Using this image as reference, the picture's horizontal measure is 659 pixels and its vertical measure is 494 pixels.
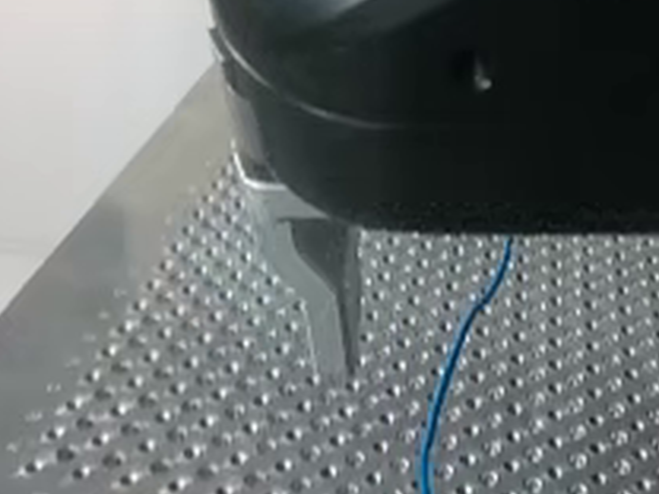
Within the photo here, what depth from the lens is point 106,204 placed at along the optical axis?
0.609 meters

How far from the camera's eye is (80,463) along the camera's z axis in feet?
1.380

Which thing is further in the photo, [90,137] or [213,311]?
[90,137]

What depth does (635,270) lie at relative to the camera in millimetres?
567

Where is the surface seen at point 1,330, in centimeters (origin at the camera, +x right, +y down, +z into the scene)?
(-16.0, 4.2, 49.8)

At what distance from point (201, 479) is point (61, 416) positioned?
0.248 ft

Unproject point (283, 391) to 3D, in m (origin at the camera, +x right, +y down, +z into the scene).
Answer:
(-0.022, 0.070, 0.467)

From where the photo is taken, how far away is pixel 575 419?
17.74 inches

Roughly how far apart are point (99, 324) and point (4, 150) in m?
1.261

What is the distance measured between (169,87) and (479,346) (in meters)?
1.137

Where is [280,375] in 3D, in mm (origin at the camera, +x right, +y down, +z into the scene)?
(-24, 63, 474)

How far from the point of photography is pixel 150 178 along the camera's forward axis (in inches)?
25.22

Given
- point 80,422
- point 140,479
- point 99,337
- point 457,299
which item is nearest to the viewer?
point 140,479

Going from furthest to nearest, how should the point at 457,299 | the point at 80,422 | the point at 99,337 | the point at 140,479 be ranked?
the point at 457,299 → the point at 99,337 → the point at 80,422 → the point at 140,479

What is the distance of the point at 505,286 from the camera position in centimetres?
54.9

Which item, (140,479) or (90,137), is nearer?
(140,479)

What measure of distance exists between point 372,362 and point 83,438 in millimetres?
139

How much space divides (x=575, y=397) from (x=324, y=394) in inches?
4.88

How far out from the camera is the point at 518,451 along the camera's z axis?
43.1cm

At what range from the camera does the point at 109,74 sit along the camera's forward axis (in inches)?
61.46

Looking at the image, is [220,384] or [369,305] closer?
[220,384]

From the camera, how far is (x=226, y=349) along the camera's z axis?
49.1 centimetres

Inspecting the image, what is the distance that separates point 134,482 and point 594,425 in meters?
0.210
